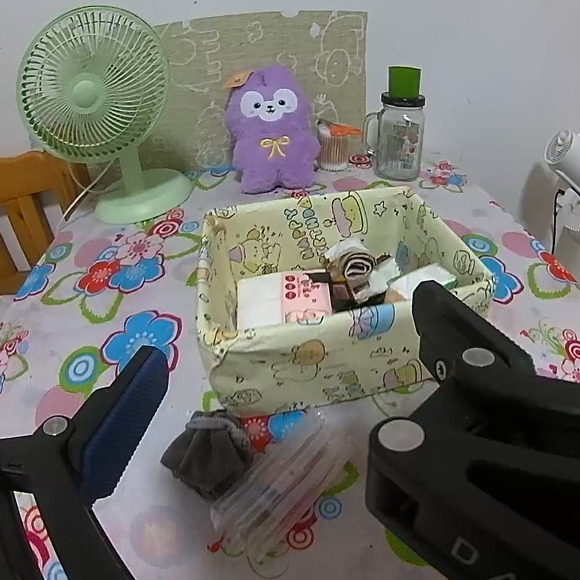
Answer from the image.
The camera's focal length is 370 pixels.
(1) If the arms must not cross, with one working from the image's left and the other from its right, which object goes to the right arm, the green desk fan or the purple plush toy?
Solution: the purple plush toy
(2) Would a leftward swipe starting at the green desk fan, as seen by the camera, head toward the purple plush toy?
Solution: no
